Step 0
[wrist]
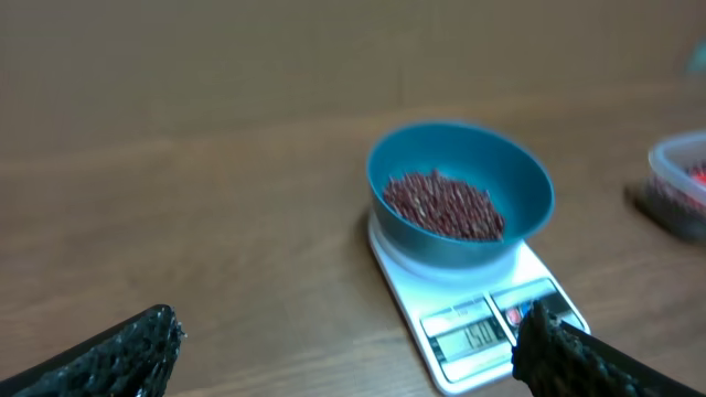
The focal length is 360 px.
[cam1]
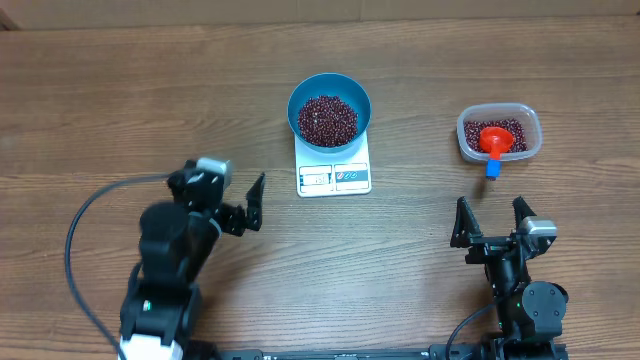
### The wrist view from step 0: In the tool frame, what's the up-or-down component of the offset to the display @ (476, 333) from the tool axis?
In the gripper's own frame, the display @ (476, 333)'s up/down displacement from the approach line is 165 millimeters down.

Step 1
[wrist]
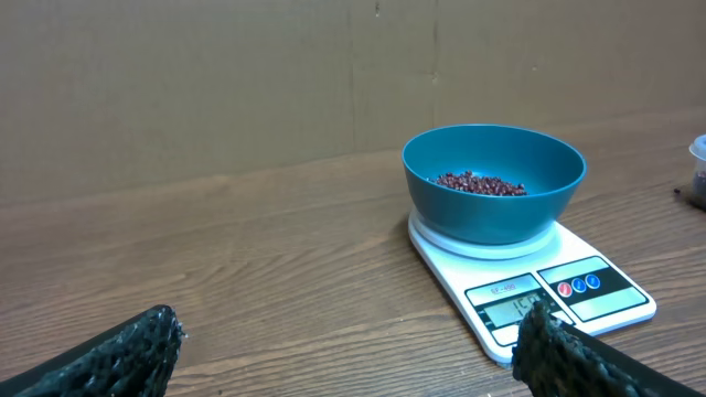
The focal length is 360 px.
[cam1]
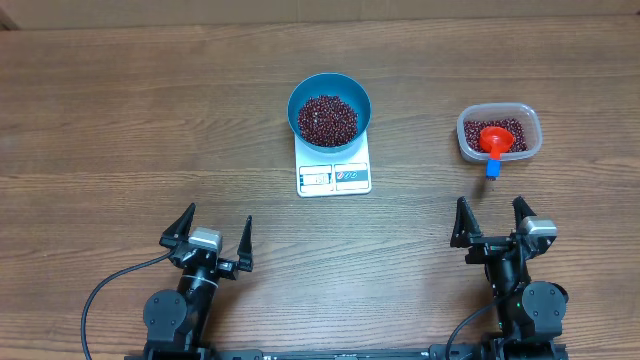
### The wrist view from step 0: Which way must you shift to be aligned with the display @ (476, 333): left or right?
Relative to the end effector, the display @ (476, 333) falls on the right.

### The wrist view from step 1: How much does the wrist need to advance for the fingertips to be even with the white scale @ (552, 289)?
The forward offset of the white scale @ (552, 289) from the gripper's fingertips along the approach axis is 168 millimeters.

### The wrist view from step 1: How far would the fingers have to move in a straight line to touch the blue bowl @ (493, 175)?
Distance from the claw tips to the blue bowl @ (493, 175) is estimated at 368 millimeters.

